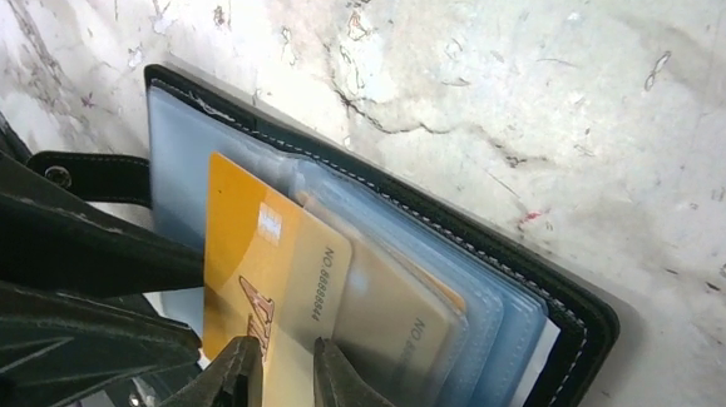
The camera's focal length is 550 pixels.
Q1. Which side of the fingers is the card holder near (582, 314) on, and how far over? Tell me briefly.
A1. Probably 2.1 in to the right.

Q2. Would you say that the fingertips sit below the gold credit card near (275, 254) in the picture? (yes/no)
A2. Yes.

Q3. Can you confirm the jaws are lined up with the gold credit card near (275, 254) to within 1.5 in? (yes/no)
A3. Yes.

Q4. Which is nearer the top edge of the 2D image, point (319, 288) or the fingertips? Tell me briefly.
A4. Point (319, 288) is nearer the top of the 2D image than the fingertips.

